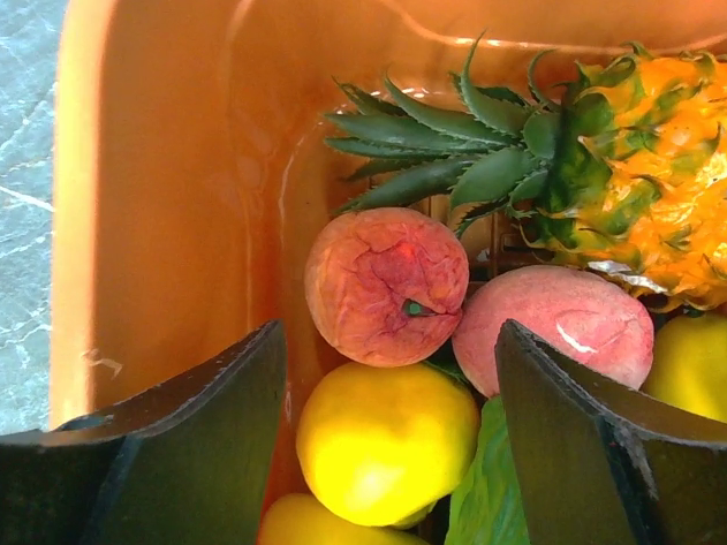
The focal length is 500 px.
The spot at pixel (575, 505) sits 81 millimetres from the camera.
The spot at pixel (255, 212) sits 207 millimetres from the camera.
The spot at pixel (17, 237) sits 263 millimetres from the camera.
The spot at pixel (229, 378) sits 100 millimetres from the camera.
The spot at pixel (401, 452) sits 176 millimetres from the camera.
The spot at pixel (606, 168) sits 162 millimetres from the camera.
